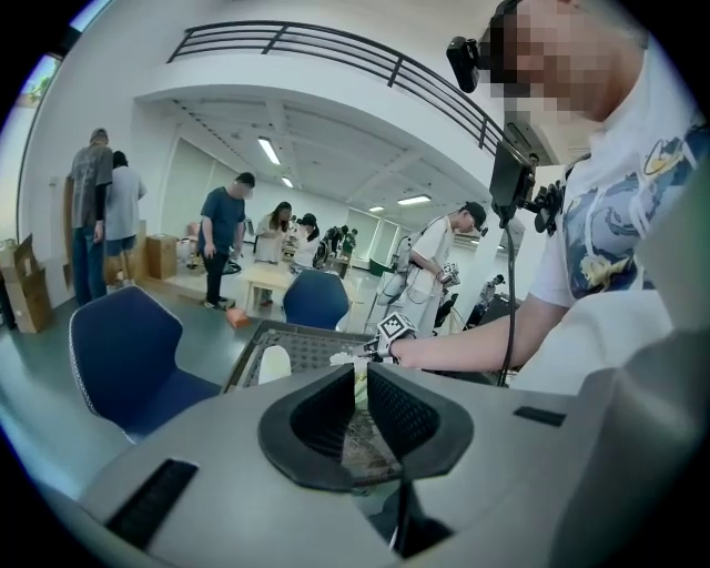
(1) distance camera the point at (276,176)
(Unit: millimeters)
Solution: ~4487 millimeters
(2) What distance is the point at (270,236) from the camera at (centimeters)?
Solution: ~215.6 centimeters
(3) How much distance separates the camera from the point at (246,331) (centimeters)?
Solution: ~148.4 centimeters
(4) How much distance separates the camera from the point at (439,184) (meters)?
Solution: ~2.805 meters
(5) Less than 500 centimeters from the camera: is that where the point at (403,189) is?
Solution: Yep
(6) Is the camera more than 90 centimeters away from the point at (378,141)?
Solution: Yep
